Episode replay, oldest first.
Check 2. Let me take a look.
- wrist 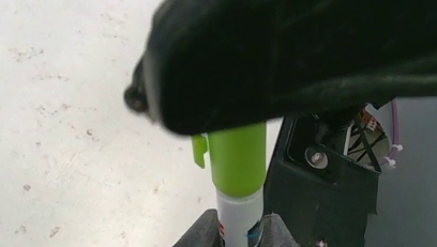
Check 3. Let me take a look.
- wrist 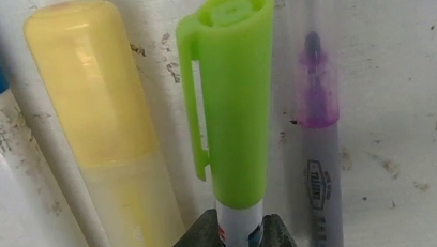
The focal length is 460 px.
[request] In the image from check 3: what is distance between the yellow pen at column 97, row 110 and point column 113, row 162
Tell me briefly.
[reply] Close to 16 millimeters.
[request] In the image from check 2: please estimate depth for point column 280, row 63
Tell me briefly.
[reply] Somewhere near 49 millimeters.
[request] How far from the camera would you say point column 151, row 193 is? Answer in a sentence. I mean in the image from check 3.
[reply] Point column 151, row 193 sits about 139 millimeters away.
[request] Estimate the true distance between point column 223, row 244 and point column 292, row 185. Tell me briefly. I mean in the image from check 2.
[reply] Somewhere around 402 millimeters.
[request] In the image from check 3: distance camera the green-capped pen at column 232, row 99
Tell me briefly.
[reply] Roughly 74 millimeters.
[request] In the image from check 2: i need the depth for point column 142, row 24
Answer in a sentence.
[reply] Point column 142, row 24 sits about 553 millimeters away.
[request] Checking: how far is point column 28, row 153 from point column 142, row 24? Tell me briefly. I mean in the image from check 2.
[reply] About 213 millimeters, straight-line.
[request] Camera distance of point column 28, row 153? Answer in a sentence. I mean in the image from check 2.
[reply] It's roughly 412 millimeters from the lens.
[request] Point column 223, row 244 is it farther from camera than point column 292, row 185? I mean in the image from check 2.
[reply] no
